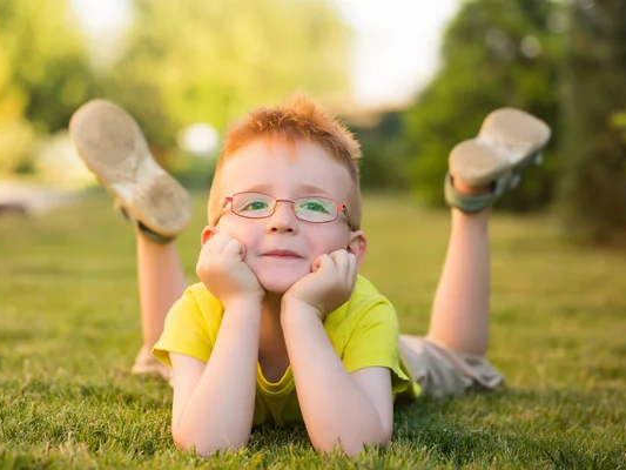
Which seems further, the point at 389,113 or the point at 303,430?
the point at 389,113

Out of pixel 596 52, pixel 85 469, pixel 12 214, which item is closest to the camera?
pixel 85 469

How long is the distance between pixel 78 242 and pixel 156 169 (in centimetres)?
704

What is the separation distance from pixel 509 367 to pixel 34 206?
13.5 metres

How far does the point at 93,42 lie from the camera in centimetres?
3253

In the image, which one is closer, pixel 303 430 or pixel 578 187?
pixel 303 430

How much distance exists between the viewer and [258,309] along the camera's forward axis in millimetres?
1950

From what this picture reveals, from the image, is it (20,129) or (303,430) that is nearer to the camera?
(303,430)

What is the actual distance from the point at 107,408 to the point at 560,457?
1206 mm

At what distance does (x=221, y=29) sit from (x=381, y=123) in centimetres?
777

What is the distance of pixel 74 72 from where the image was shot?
2864 centimetres

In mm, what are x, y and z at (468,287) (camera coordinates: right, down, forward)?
(533, 180, 2815)

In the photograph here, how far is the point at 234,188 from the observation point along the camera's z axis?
208cm

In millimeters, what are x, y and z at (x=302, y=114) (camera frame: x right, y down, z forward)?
(-28, -317, 2163)

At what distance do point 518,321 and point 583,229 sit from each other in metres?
4.93

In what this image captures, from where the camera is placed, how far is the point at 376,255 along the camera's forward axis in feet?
29.5

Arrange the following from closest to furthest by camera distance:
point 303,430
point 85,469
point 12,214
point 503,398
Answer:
point 85,469
point 303,430
point 503,398
point 12,214

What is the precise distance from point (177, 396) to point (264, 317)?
298mm

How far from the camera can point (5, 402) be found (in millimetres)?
2269

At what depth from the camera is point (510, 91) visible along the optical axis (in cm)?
1681

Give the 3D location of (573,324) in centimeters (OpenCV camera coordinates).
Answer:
(150, 52, 469)

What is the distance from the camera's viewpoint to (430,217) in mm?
16055

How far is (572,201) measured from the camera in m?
9.35
